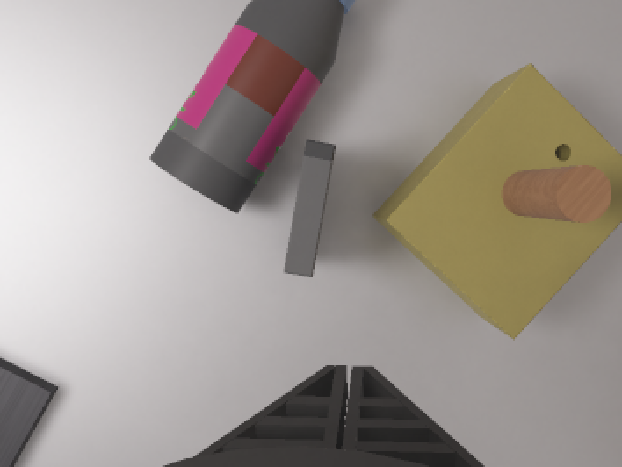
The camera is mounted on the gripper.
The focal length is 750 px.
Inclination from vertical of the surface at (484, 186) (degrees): 90
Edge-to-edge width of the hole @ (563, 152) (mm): 7
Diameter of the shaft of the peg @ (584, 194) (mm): 18
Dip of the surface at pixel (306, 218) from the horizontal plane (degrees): 0
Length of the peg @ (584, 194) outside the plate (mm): 65
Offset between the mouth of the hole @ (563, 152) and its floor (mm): 13
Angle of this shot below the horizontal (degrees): 87
